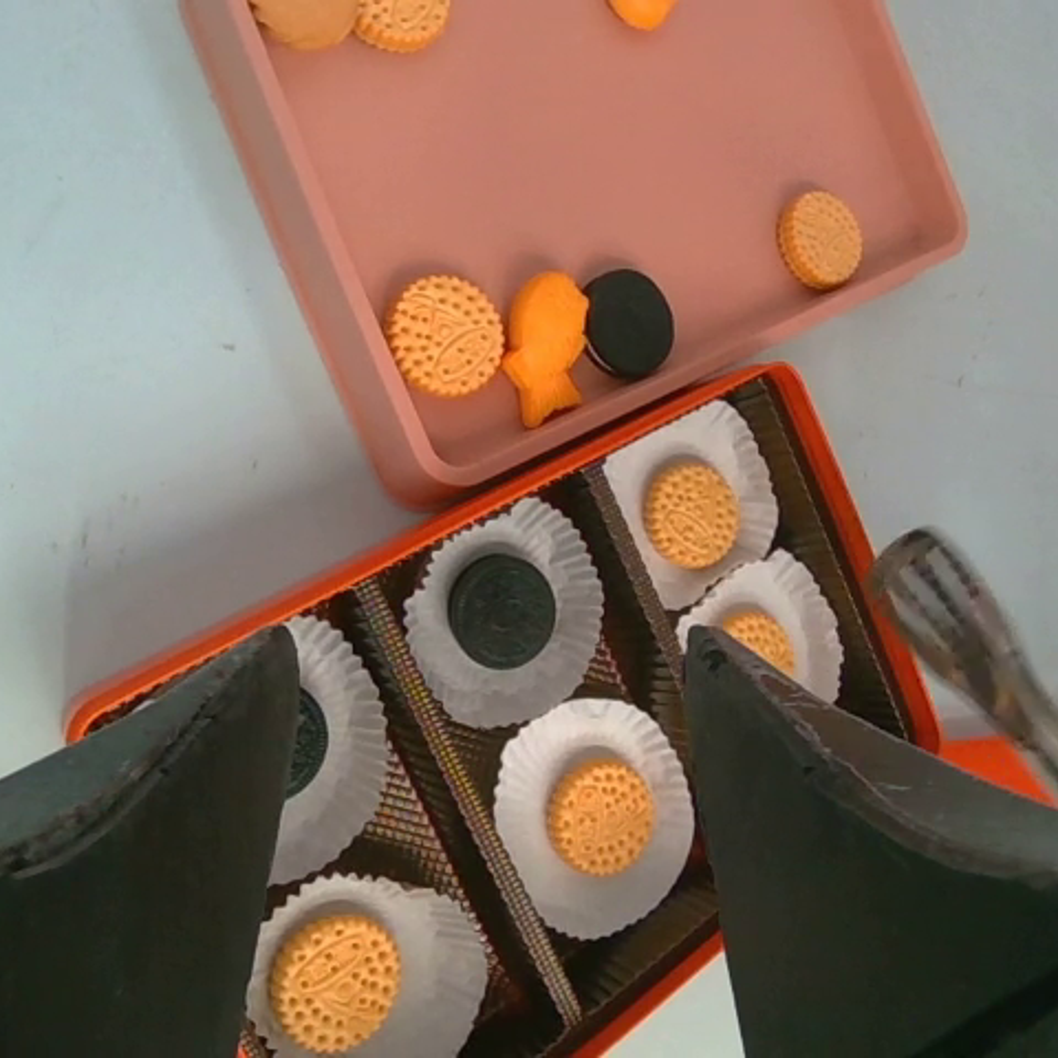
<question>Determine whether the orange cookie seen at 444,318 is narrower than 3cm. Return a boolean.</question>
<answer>False</answer>
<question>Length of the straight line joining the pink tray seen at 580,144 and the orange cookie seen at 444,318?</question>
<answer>~11.8cm.</answer>
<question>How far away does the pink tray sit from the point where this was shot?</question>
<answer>~42.1cm.</answer>
